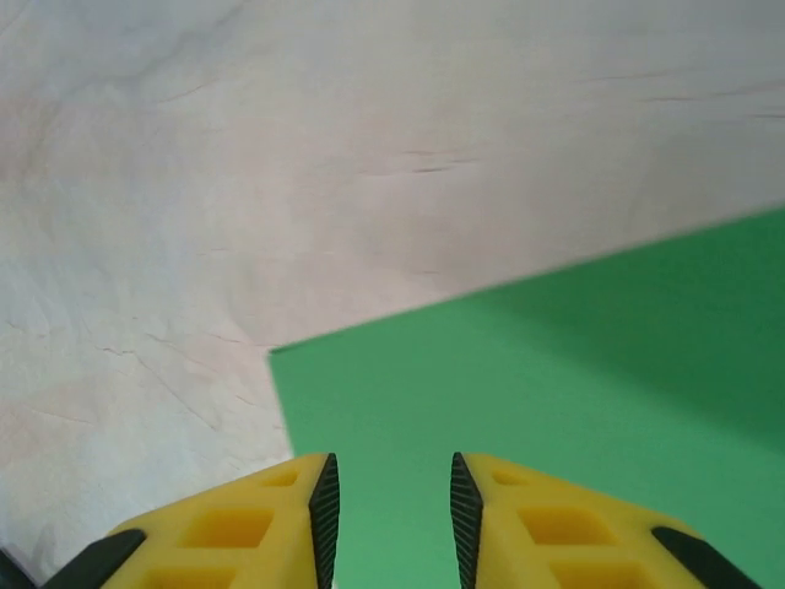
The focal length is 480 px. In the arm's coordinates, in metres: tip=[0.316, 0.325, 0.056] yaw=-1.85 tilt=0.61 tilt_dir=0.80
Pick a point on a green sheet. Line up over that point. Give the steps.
Green sheet: at (622, 374)
Where the gripper would land: (482, 397)
Error right in the image ≈ 0.034 m
Error up in the image ≈ 0.013 m
Image right, in the arm's axes = (cos(yaw), sin(yaw)) = (cos(-1.85), sin(-1.85)) = (-0.276, -0.961)
Image up, in the arm's axes = (-sin(yaw), cos(yaw)) = (0.961, -0.276)
Move = error right × image right + error up × image up = 0.034 × (-0.276, -0.961) + 0.013 × (0.961, -0.276) = (0.003, -0.036) m
New position = tip + move = (0.316, 0.325) + (0.003, -0.036) = (0.319, 0.289) m
Distance to move = √(0.003² + (-0.036)²) = 0.036 m
Already lined up (within 0.02 m)? 0.036 ≥ 0.02, so no
